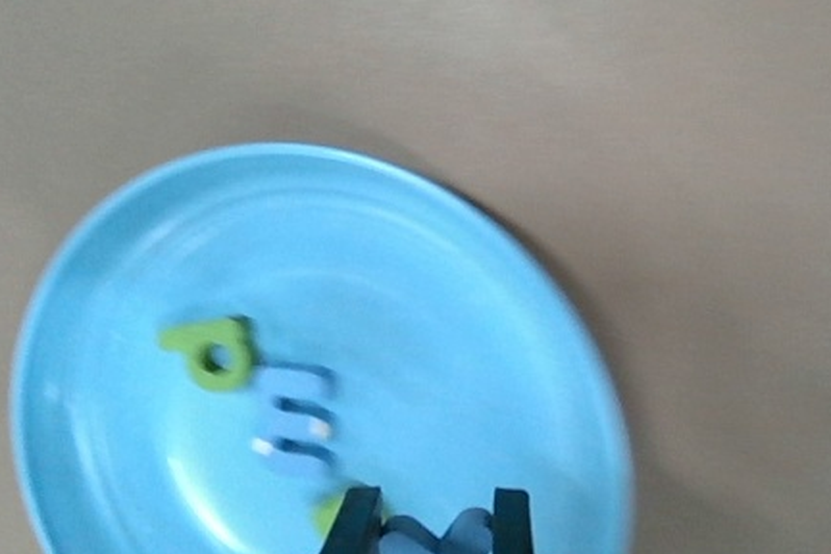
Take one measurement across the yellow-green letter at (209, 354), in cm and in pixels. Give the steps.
True size ≈ 2.4 cm
Endpoints: (203, 319), (216, 391)
Size in pixels = √((216 − 203)² + (391 − 319)²) = 73 px
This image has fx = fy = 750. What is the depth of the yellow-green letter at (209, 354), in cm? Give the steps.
Distance = focal length × true size / size in pixels = 750 × 2.4 / 73 = 24.7 cm
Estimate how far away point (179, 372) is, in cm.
24.5
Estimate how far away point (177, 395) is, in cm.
24.7
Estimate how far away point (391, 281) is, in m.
0.223
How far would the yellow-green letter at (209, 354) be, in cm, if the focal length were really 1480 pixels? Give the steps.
Distance = focal length × true size / size in pixels = 1480 × 2.4 / 73 = 48.7 cm
